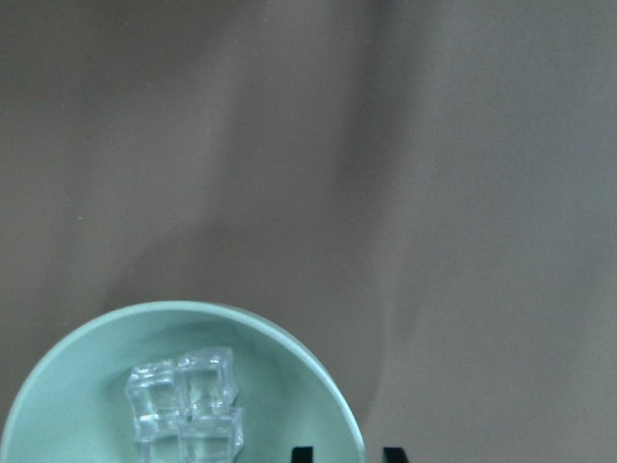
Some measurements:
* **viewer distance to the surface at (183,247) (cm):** 21.1
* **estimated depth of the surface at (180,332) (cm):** 18.8
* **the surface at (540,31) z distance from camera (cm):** 19.6
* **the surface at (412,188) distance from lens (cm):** 20.3
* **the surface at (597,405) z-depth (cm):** 20.2
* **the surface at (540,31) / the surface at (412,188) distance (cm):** 8.9
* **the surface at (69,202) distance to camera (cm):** 21.4
